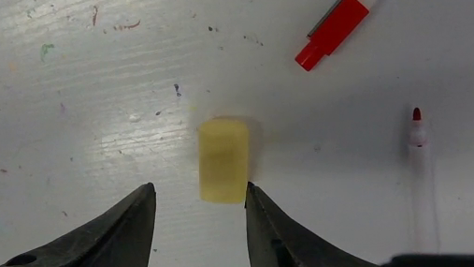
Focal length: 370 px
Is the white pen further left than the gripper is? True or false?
False.

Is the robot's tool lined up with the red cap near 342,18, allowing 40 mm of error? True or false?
False.

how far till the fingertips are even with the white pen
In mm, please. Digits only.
10

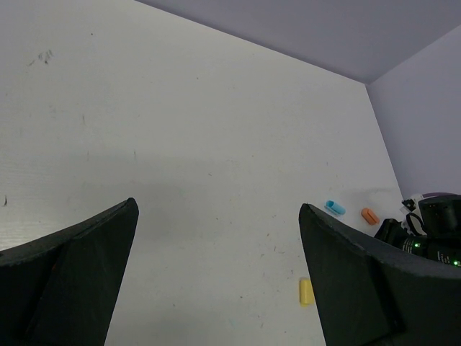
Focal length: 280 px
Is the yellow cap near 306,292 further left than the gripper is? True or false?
False.

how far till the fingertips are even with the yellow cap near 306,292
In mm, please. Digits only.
74

